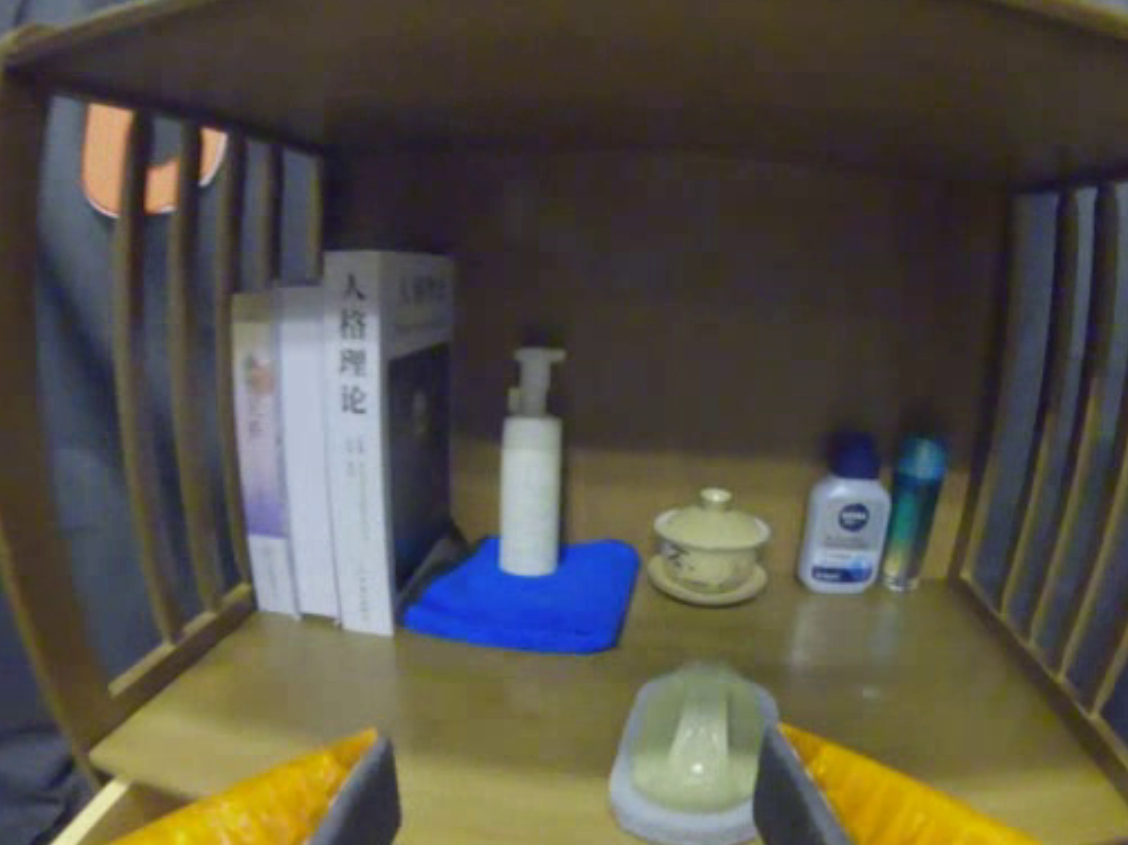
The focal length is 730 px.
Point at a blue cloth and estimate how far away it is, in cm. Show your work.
Pixel: (531, 614)
Endpoints: (421, 596), (630, 596)
Apparent size = 630 − 421 = 209 px
Real size ≈ 13.8 cm
Depth = focal length × real size / apparent size = 730 × 13.8 / 209 = 48.2 cm
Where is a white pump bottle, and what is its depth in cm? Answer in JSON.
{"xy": [531, 457], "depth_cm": 50.6}
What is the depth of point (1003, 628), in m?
0.434
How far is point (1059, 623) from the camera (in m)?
0.386
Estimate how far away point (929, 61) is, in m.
0.242
